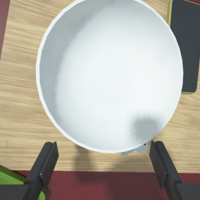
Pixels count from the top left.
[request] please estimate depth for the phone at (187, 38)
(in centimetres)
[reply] It's roughly 24.5 centimetres from the lens.
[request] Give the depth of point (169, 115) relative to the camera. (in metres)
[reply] About 0.200 metres.
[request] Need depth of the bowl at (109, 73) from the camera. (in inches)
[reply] 8.6 inches.
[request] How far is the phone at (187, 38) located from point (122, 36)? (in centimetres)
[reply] Around 11.7 centimetres, point to point.
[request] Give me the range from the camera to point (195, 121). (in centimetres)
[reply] 27.7 centimetres, roughly.
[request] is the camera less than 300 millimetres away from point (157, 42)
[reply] yes
